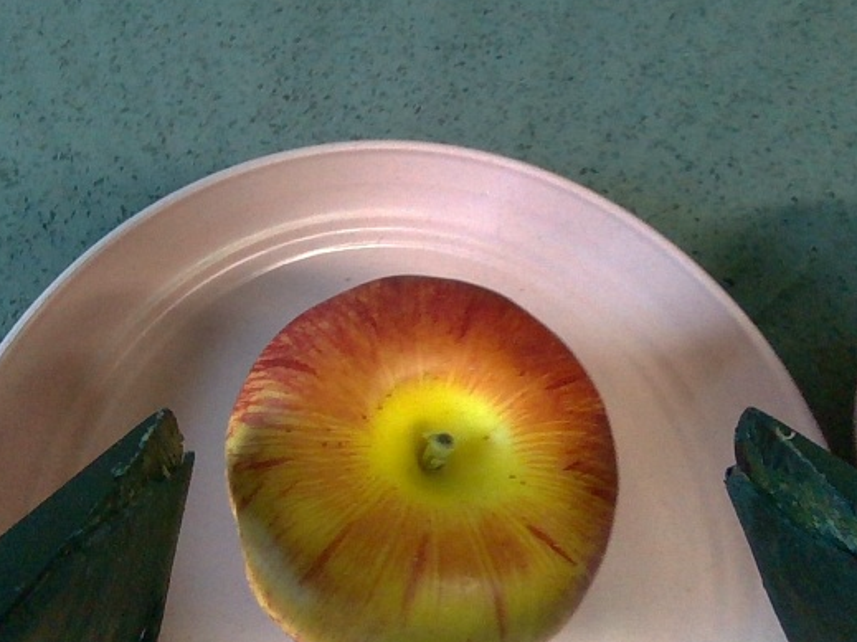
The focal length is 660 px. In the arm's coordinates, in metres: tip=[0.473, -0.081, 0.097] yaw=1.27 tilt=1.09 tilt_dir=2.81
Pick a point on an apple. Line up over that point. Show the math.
Apple: at (423, 467)
Going straight down, the gripper lands at: (441, 425)
Error right in the image: about -0.003 m
Error up in the image: about -0.007 m
Image right, in the arm's axes = (cos(yaw), sin(yaw)) = (cos(1.27), sin(1.27)) = (0.296, 0.955)
Image up, in the arm's axes = (-sin(yaw), cos(yaw)) = (-0.955, 0.296)
Move = error right * image right + error up * image up = -0.003 * (0.296, 0.955) + (-0.007) * (-0.955, 0.296) = (0.006, -0.005) m
Target = tip + move = (0.473, -0.081) + (0.006, -0.005) = (0.479, -0.086) m
Distance to move = sqrt(0.006^2 + (-0.005)^2) = 0.008 m
Lined up already (within 0.02 m)? 0.008 < 0.02, so yes
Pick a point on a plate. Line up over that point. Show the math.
Plate: at (273, 230)
Going straight down, the gripper lands at: (441, 425)
Error right in the image: about -0.036 m
Error up in the image: about 0.069 m
Image right, in the arm's axes = (cos(yaw), sin(yaw)) = (cos(1.27), sin(1.27)) = (0.296, 0.955)
Image up, in the arm's axes = (-sin(yaw), cos(yaw)) = (-0.955, 0.296)
Move = error right * image right + error up * image up = -0.036 * (0.296, 0.955) + 0.069 * (-0.955, 0.296) = (-0.077, -0.014) m
Target = tip + move = (0.473, -0.081) + (-0.077, -0.014) = (0.396, -0.095) m
Distance to move = sqrt((-0.077)^2 + (-0.014)^2) = 0.078 m
Lined up already (within 0.02 m)? 0.078 >= 0.02, so no
